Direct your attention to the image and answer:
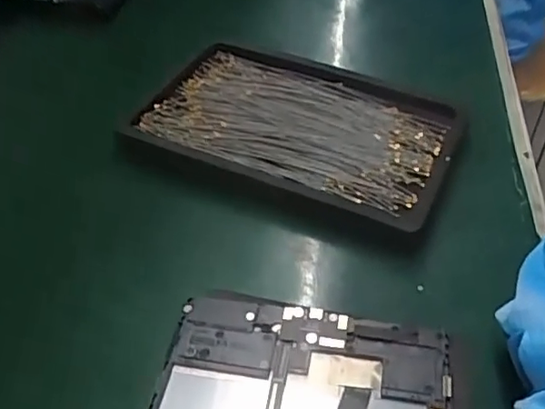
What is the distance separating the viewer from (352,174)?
1.369 feet

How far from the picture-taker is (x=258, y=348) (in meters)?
0.310

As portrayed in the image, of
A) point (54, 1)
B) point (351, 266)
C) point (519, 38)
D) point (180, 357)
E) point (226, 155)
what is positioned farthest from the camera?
point (519, 38)

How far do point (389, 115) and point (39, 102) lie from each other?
0.393 metres

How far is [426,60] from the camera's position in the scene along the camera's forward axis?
0.870 metres

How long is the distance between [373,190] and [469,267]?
8.5cm

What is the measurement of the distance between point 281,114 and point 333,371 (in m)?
0.222

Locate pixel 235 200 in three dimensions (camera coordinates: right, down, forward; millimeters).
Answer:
(-26, -3, 428)

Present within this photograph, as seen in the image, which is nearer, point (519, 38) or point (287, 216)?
point (287, 216)

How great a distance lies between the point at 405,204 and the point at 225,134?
14.8 centimetres

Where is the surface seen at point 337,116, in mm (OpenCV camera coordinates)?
(52, -69, 456)

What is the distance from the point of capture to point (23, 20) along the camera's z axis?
0.643 metres

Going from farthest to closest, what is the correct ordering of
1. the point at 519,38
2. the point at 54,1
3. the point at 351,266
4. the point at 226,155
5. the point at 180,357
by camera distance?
the point at 519,38 > the point at 54,1 > the point at 226,155 > the point at 351,266 > the point at 180,357

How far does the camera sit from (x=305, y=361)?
306 mm

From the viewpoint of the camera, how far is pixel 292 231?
0.416 meters

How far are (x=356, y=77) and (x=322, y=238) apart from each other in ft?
0.527

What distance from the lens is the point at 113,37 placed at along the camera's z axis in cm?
62.8

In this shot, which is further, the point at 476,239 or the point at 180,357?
the point at 476,239

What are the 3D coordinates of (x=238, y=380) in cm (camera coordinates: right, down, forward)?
(-1.7, 9.2, 30.3)

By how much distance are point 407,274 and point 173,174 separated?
18.9cm

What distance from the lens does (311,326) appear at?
0.319 metres

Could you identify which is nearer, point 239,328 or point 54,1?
point 239,328

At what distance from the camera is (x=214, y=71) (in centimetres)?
50.8
